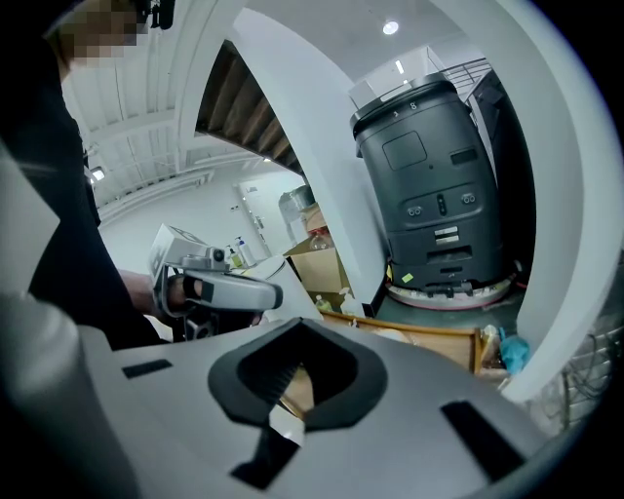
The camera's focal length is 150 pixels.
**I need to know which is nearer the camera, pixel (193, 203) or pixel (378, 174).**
pixel (378, 174)

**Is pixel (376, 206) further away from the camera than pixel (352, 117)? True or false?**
true

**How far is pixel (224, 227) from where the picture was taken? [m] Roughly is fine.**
about 2.9 m

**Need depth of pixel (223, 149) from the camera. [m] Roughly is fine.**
about 2.2 m

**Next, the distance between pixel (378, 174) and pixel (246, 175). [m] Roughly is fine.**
about 3.5 m

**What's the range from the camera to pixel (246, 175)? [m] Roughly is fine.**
about 3.3 m

